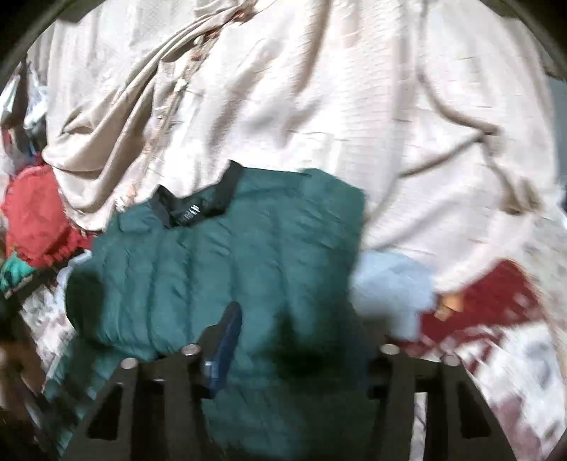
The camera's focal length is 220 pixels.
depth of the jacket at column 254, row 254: 25 cm
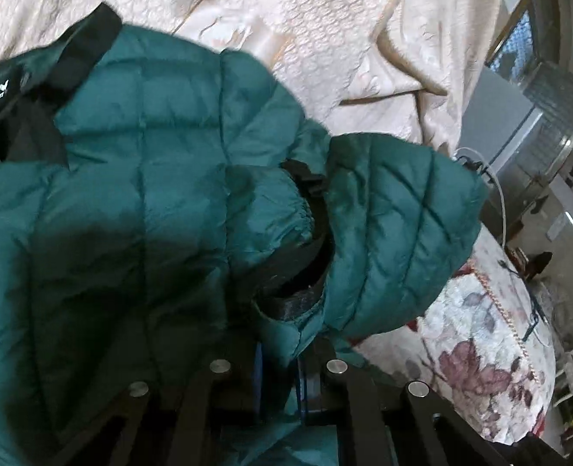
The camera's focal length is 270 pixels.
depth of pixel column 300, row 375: 8 cm
